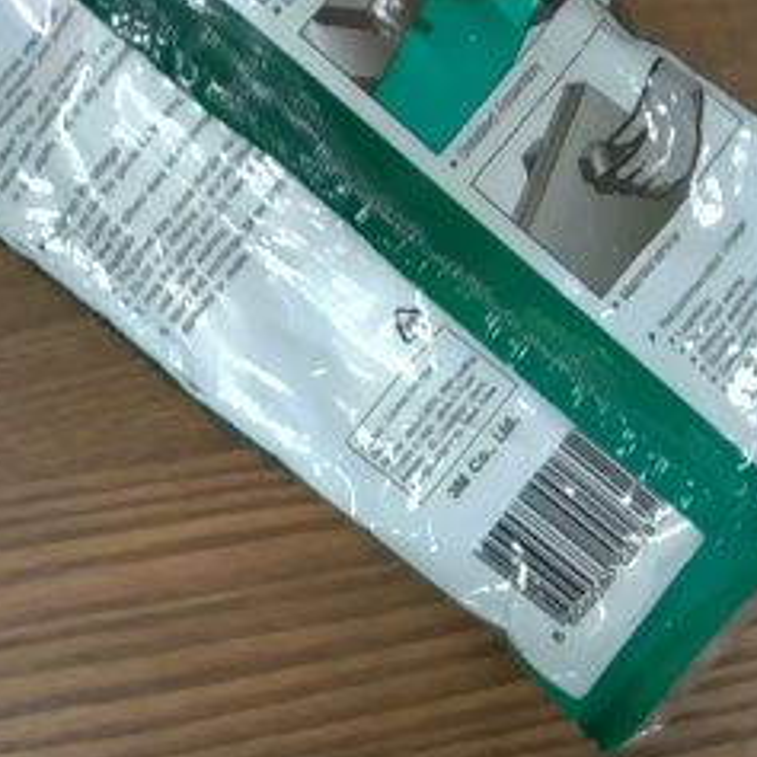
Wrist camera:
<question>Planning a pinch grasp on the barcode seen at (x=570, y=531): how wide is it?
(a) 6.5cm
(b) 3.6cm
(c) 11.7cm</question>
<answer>(b) 3.6cm</answer>
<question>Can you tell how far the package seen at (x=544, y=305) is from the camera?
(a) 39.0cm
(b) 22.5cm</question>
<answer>(b) 22.5cm</answer>
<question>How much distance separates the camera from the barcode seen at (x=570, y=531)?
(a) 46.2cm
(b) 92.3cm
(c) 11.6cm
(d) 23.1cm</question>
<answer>(d) 23.1cm</answer>
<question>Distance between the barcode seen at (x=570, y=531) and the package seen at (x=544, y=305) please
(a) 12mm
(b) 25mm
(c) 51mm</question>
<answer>(c) 51mm</answer>
